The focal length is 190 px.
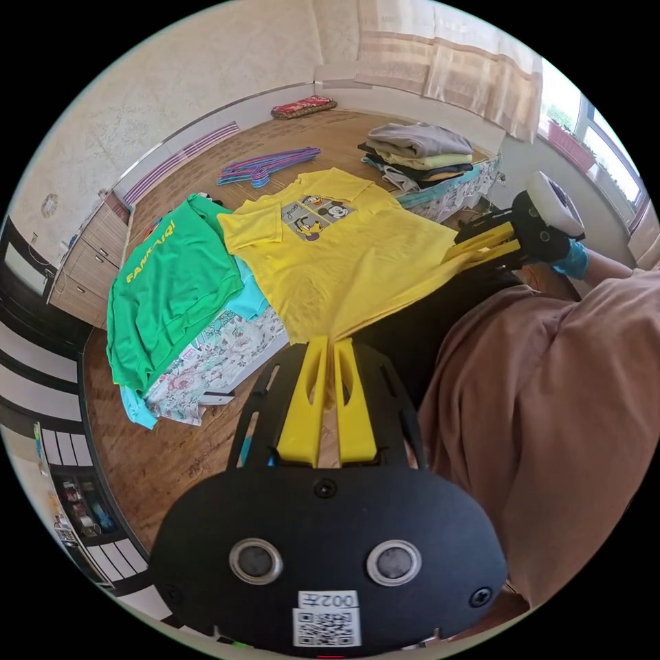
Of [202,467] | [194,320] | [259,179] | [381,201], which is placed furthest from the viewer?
[202,467]

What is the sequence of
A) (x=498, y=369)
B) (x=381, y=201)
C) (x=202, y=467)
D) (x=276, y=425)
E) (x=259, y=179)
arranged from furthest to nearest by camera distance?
(x=202, y=467) > (x=259, y=179) > (x=381, y=201) > (x=498, y=369) > (x=276, y=425)

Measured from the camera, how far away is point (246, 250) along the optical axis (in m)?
0.417

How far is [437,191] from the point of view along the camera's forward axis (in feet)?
1.836

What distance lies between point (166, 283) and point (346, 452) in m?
0.621

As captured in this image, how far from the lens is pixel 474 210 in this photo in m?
1.129

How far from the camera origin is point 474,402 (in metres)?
0.165

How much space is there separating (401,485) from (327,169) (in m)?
0.868

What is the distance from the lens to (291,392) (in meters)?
0.082

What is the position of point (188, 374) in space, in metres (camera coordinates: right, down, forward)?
(-0.411, 0.109, 0.454)

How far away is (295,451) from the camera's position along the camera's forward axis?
6.1 centimetres

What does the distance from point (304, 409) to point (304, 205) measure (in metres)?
0.581

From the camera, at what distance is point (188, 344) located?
1.322 ft

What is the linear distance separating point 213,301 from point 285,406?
0.432m

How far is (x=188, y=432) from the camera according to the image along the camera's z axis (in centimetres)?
84.7

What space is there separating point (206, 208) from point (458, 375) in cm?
78.9

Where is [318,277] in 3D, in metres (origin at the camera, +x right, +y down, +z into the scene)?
(-0.030, -0.116, 0.376)

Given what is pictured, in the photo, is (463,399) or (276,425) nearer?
(276,425)

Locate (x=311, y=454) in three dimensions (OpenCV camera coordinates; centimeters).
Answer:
(-0.8, 4.2, 6.1)

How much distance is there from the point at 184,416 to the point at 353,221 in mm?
852

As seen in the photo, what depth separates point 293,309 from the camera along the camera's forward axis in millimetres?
368

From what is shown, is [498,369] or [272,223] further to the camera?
[272,223]
